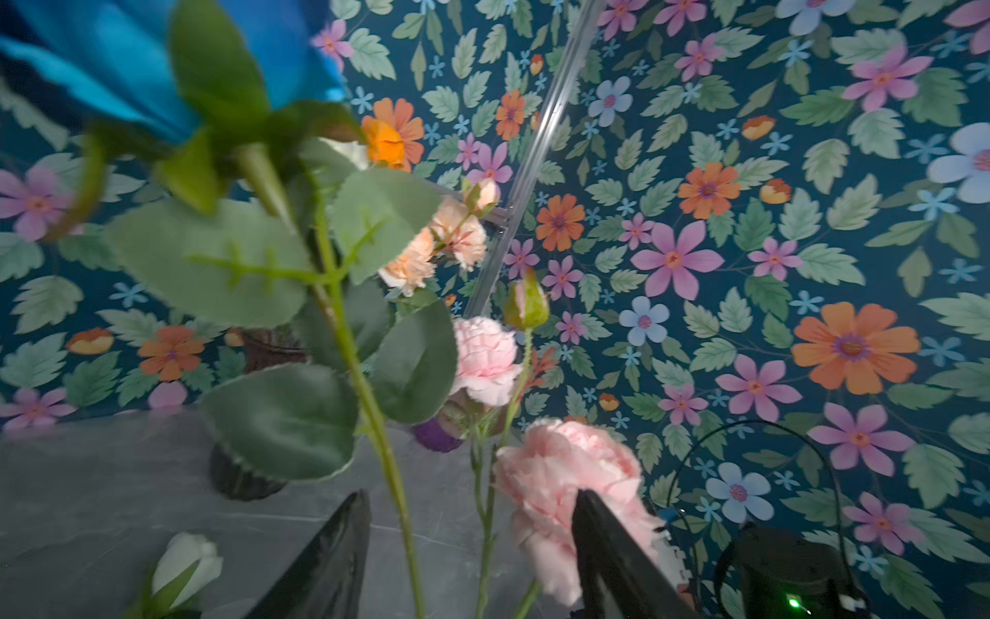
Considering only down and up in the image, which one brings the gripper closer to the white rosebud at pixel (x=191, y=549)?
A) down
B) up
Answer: A
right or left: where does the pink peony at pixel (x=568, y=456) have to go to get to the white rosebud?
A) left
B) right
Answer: A
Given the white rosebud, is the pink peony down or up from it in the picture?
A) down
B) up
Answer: B
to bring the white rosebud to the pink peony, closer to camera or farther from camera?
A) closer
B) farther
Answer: A
